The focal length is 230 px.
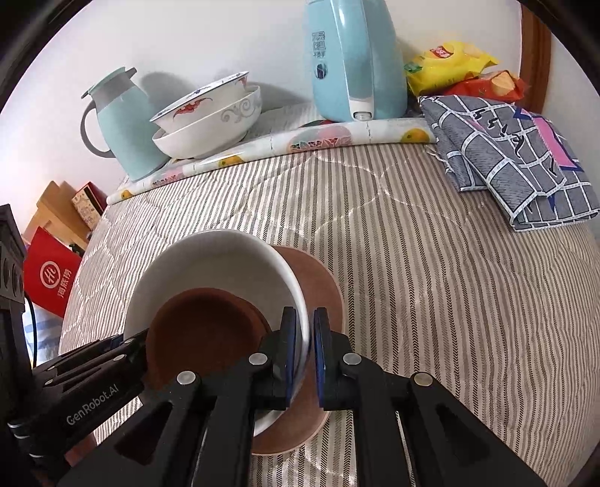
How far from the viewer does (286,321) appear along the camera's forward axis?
96 millimetres

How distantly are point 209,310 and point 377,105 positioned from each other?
0.298 m

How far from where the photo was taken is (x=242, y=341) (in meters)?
0.114

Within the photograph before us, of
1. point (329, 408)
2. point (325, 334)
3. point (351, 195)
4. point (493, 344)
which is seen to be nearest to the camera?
point (329, 408)

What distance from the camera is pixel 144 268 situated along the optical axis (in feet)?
0.794

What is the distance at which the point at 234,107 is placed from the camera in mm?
249

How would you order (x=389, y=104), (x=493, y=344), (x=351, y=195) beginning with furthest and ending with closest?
(x=389, y=104) → (x=351, y=195) → (x=493, y=344)

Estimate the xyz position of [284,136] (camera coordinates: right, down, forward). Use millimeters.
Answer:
(-26, -150, 265)

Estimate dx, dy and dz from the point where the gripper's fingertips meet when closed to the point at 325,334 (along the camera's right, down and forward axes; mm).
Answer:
(7, -4, -38)

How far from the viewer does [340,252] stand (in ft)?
0.640

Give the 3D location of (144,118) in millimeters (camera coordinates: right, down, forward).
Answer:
(-296, -252, 294)

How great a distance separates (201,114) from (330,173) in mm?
195

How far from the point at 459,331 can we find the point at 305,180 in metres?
0.215

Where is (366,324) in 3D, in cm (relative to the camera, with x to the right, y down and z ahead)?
(4.5, 5.1, 16.0)

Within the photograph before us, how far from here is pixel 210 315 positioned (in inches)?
4.72

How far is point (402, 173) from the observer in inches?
8.99

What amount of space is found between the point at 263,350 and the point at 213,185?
10.48 inches

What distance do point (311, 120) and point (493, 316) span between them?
14.01 inches

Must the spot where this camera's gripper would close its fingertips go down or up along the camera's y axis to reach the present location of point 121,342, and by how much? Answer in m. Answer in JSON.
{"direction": "down", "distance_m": 0.020}

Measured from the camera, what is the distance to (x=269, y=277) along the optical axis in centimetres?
12.4

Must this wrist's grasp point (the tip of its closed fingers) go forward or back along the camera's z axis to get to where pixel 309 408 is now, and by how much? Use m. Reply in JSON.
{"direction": "back", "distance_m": 0.020}

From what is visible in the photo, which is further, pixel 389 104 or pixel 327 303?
pixel 389 104

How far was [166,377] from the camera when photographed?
0.310ft

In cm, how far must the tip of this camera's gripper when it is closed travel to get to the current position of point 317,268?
3.3

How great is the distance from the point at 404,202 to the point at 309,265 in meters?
0.129

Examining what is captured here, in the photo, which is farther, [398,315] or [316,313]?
[398,315]

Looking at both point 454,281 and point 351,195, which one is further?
point 351,195
